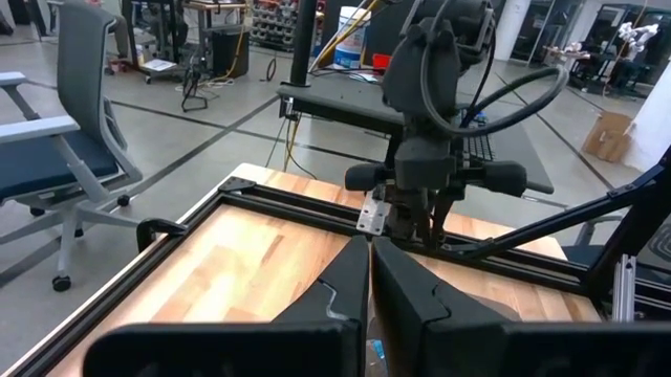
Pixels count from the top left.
### farther from camera: the spot at pixel (299, 331) than the spot at pixel (214, 27)?
no

### Tell me which of the spot at pixel (74, 70) and the spot at pixel (576, 26) sits nearer to the lens.
the spot at pixel (74, 70)

### The spot at pixel (634, 104) is how far from the camera? A rough figure will do.
~17 feet

### Estimate the distance from the camera to the spot at pixel (559, 319). A rough figure will do.
~2 feet

### depth of the spot at pixel (228, 46)
A rough figure will do.
~14 feet

### Between the spot at pixel (228, 46) and the spot at pixel (559, 319), how far is it? A rough figure will do.
~14 feet

